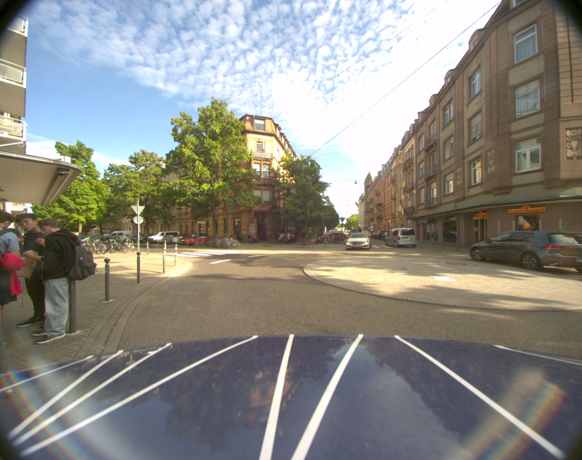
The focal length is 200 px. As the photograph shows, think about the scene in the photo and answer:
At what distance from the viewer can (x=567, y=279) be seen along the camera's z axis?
6.70 m

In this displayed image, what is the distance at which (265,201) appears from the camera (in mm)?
28679

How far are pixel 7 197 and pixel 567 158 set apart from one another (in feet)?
98.5

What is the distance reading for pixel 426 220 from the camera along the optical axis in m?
24.2

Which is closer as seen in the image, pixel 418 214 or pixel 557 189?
pixel 557 189

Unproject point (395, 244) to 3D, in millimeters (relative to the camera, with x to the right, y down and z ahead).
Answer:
(9604, 1081, 18901)

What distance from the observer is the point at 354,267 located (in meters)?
8.51

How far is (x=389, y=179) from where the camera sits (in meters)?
46.8

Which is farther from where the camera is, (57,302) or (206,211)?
(206,211)

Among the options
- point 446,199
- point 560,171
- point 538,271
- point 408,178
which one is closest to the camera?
point 538,271

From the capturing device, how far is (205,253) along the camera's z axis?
16432mm

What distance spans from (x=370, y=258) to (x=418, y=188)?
22367 millimetres

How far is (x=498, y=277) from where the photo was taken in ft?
21.7

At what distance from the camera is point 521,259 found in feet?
25.2

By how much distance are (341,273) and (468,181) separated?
1735 cm

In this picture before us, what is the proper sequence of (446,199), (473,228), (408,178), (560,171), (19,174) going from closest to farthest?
(19,174) → (560,171) → (473,228) → (446,199) → (408,178)

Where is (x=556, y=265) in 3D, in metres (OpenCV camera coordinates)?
(8.27, 1.04, 6.40)

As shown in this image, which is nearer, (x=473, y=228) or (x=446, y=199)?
(x=473, y=228)

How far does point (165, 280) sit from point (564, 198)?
68.1 ft

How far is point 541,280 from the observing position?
6361 millimetres

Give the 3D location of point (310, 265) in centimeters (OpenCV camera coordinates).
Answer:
(89, 158, 973)

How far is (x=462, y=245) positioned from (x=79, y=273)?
2346cm

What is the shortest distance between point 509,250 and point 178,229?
4706 cm
